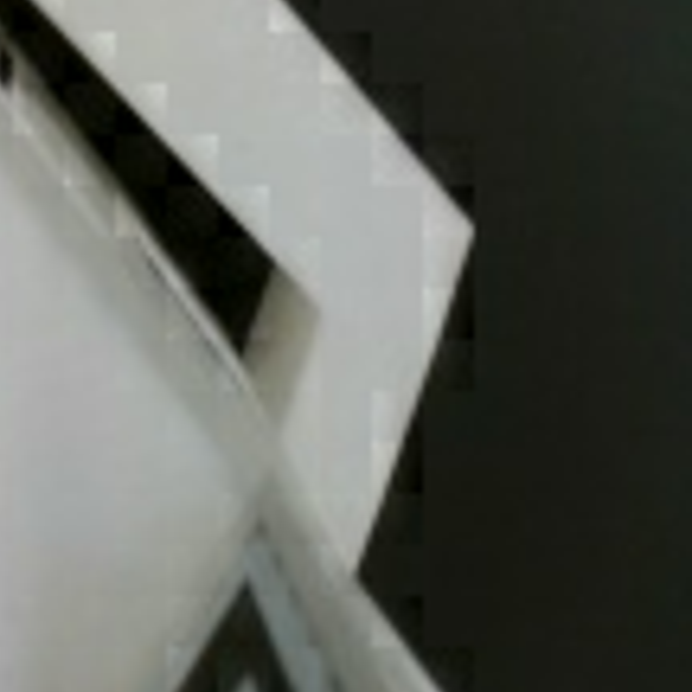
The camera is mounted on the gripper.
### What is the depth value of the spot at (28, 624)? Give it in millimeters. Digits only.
82

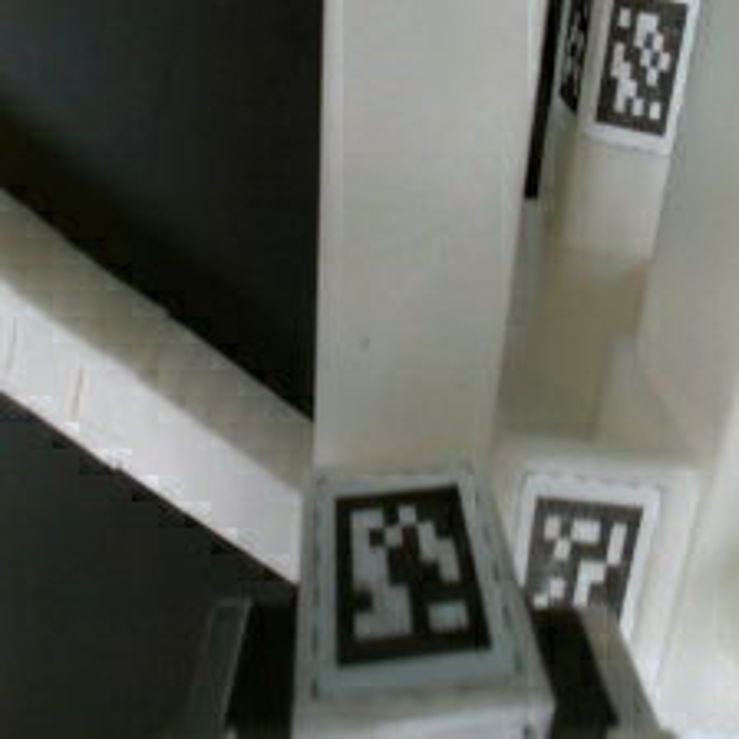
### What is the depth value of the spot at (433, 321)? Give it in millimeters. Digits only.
85

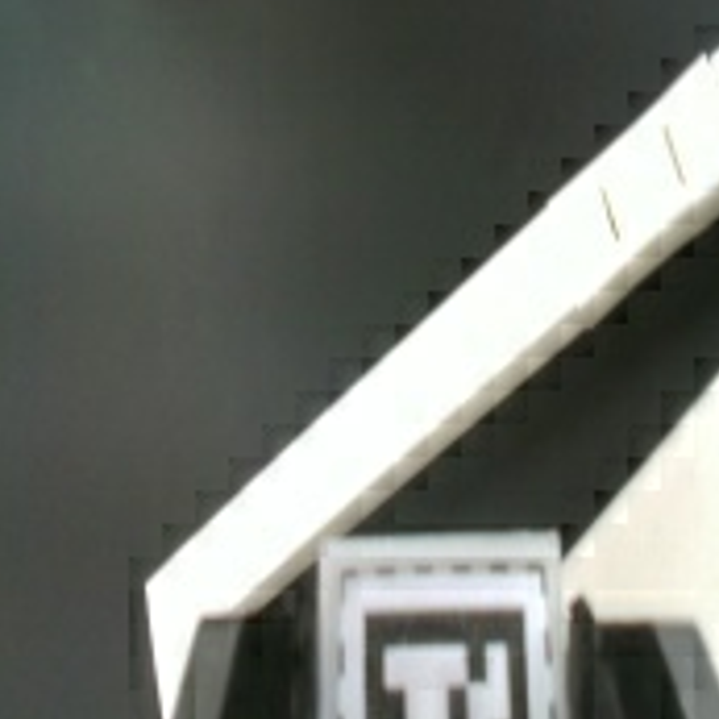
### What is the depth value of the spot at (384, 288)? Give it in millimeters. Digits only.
261

